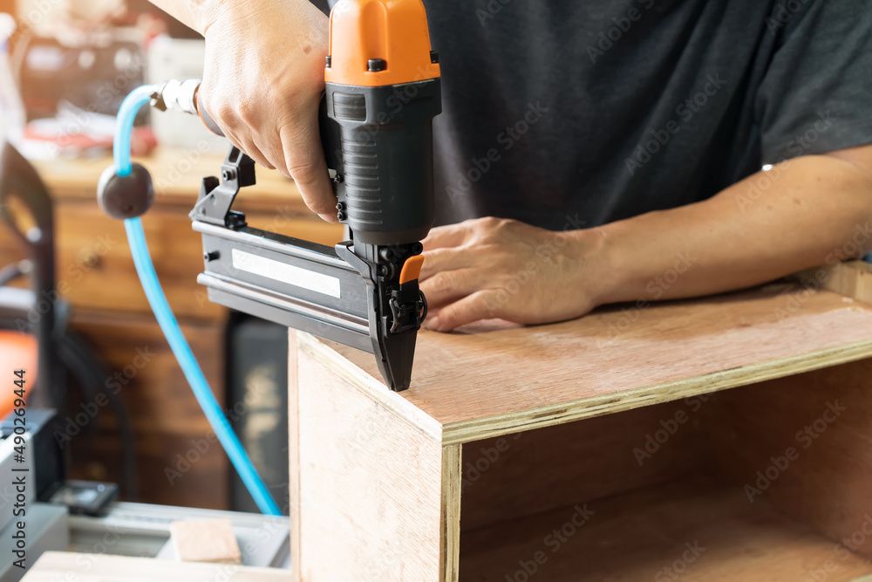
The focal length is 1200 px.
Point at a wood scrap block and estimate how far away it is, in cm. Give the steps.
Pixel: (205, 541)
Edges: (170, 533), (238, 548)
Size in pixels = sqrt((238 - 170)^2 + (548 - 533)^2) = 70 px
Real size: about 7.5 cm
Distance from the camera = focal length * real size / size in pixels = 1200 * 7.5 / 70 = 128.6 cm
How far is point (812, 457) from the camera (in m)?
1.36
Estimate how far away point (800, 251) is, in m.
1.28
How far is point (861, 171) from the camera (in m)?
1.28
